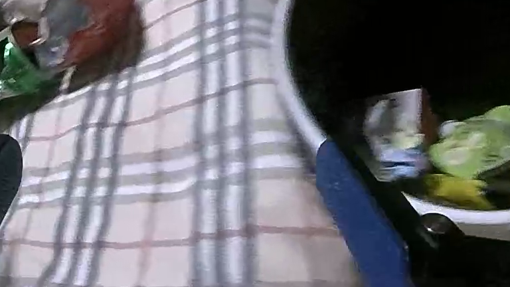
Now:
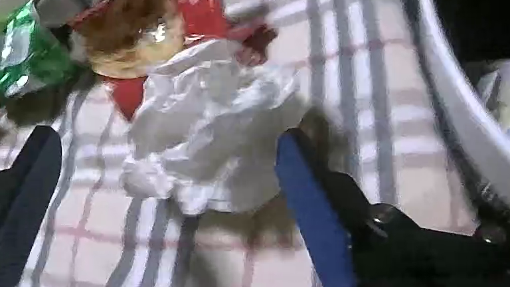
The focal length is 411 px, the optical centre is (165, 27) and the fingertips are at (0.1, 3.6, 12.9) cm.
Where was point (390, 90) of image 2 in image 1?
[255, 119]
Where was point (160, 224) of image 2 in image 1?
[83, 229]
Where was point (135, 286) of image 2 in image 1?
[61, 278]
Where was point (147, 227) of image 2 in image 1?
[73, 232]
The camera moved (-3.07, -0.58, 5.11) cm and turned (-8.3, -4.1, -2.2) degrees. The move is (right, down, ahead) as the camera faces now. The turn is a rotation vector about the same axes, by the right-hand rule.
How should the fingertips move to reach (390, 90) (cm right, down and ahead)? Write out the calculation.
Match in image 1: (255, 119)
Lens distortion: too large to triangulate
Depth ~ 13.6 cm
Right of the camera ~ 8.4 cm
Down from the camera ~ 2.4 cm
From the fingertips = (right, down, depth) - fingertips = (8.4, 2.4, 13.6) - (0.1, 3.6, 12.9) = (8.3, -1.2, 0.7) cm
Would closing now pinch that exact spot? no
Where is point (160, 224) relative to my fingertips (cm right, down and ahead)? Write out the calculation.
Match in image 1: (83, 229)
Lens distortion: too large to triangulate
Depth ~ 15.4 cm
Right of the camera ~ -0.2 cm
Down from the camera ~ 8.0 cm
From the fingertips = (right, down, depth) - fingertips = (-0.2, 8.0, 15.4) - (0.1, 3.6, 12.9) = (-0.3, 4.4, 2.5) cm
Would closing now pinch that exact spot? no
